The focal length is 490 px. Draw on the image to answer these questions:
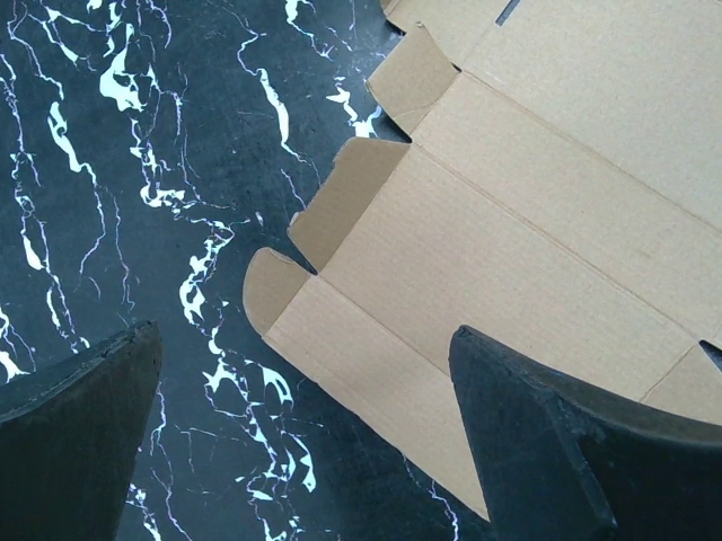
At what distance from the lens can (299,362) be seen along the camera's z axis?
0.28m

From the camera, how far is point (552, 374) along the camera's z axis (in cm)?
10.6

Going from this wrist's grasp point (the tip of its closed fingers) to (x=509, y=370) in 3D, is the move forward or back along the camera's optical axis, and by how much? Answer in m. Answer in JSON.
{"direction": "back", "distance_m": 0.039}

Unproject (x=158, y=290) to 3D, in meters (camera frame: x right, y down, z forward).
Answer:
(-0.130, 0.013, 0.300)

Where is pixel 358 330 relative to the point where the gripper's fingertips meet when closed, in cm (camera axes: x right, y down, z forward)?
(1.5, 1.5, 13.2)

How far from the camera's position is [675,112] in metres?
0.26

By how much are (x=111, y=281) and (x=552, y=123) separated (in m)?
0.28

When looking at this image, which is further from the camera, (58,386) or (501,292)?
(501,292)

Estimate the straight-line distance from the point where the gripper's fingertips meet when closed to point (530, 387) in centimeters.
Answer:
7.1

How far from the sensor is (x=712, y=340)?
25.6 centimetres

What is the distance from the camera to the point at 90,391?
0.317ft

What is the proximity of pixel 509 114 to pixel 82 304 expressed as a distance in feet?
0.94

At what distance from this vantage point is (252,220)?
0.29m

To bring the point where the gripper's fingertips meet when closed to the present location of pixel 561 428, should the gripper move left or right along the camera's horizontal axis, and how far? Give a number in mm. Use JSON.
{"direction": "right", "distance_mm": 52}

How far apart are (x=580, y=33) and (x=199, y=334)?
272mm

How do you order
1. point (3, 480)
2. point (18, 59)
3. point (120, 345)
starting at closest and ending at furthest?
point (3, 480), point (120, 345), point (18, 59)

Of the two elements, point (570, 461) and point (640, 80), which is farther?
point (640, 80)

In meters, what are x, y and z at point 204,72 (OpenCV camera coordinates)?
(-0.098, -0.124, 0.296)

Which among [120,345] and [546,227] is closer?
[120,345]

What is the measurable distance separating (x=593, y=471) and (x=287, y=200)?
0.24 m

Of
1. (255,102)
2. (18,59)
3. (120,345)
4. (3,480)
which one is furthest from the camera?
(18,59)

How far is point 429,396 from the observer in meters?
0.28

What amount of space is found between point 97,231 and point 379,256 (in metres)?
0.19

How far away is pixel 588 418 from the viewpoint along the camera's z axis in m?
0.08

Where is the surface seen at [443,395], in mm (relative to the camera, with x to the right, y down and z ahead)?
(45, 69, 274)

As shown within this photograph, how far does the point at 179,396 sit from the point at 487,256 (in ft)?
0.67

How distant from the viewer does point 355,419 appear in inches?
11.11
